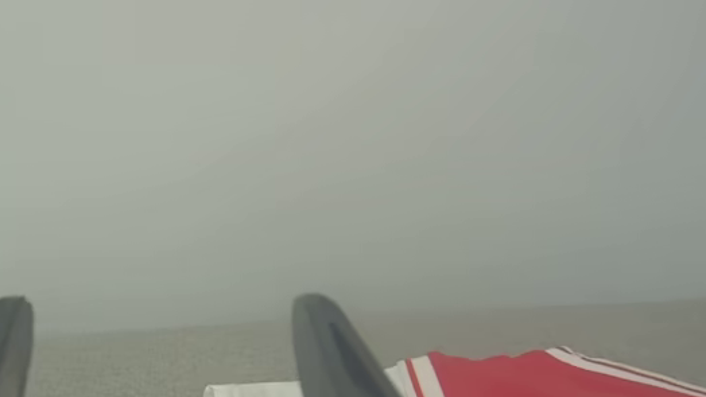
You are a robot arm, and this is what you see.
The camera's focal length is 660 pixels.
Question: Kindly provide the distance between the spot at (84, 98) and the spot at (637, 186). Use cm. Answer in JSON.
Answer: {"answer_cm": 54.3}

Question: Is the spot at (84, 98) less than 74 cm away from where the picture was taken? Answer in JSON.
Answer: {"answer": true}

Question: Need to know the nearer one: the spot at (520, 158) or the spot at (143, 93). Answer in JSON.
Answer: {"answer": "spot at (143, 93)"}

